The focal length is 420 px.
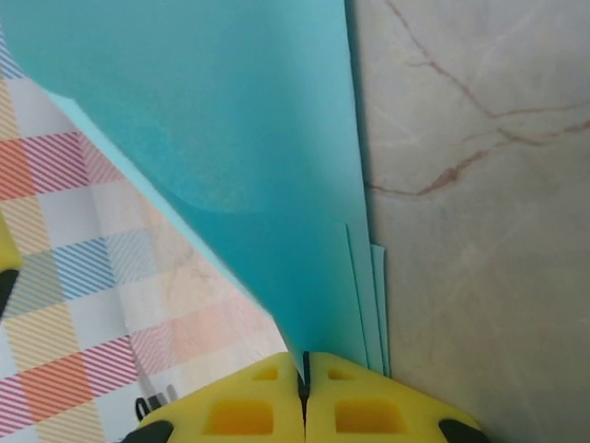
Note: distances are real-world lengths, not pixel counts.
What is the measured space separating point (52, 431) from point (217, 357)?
0.643 meters

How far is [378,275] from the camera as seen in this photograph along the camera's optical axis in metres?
0.074

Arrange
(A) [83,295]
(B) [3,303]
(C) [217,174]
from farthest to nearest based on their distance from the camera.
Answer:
(A) [83,295], (B) [3,303], (C) [217,174]

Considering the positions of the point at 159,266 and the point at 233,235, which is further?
the point at 159,266

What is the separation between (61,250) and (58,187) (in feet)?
0.322

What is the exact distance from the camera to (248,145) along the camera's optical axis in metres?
0.079

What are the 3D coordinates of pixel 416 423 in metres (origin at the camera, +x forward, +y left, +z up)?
(0.061, -0.018, -0.030)

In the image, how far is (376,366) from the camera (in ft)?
0.264

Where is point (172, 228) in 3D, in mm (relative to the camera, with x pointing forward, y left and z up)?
(210, 62, -4)

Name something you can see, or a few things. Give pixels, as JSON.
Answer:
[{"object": "turquoise paper", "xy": [209, 122]}]

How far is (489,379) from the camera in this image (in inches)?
2.32

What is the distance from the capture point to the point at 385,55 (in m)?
0.061

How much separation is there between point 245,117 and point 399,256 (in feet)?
0.125

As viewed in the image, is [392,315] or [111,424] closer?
[392,315]

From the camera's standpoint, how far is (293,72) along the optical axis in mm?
74

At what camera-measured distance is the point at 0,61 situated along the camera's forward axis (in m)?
0.603

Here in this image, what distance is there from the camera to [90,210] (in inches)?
26.39
